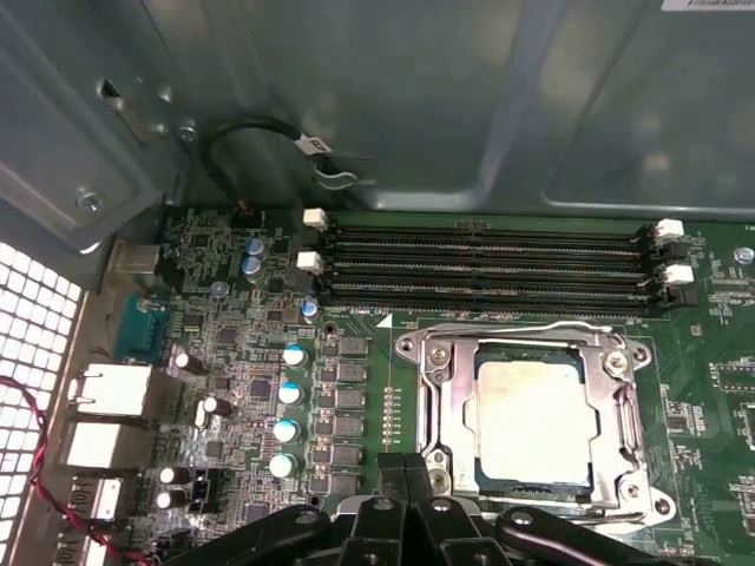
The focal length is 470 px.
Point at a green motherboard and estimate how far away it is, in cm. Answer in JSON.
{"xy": [354, 295], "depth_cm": 19.8}
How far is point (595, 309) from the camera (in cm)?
19.3
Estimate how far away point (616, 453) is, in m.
0.169
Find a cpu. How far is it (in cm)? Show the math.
Location: (526, 421)
Endpoints: (475, 418), (598, 425)
Size in pixels = √((598 - 475)² + (425 - 418)²) = 123 px
Physical size ≈ 4.6 cm
Distance from the camera = focal length · physical size / size in pixels = 470 · 4.6 / 123 = 17.6 cm
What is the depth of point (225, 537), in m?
0.092
